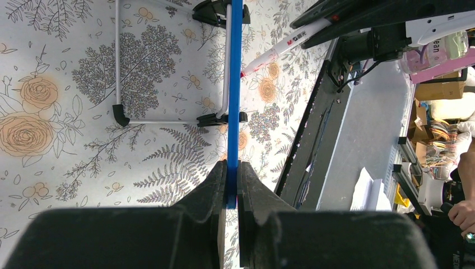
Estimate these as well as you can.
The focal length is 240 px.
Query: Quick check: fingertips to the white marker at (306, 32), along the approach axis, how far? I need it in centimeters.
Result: 8.8cm
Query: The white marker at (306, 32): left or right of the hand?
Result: right
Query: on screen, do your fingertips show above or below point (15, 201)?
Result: above
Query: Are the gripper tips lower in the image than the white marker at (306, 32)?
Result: yes
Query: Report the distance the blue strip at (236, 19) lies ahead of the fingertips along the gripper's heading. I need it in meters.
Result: 0.049m
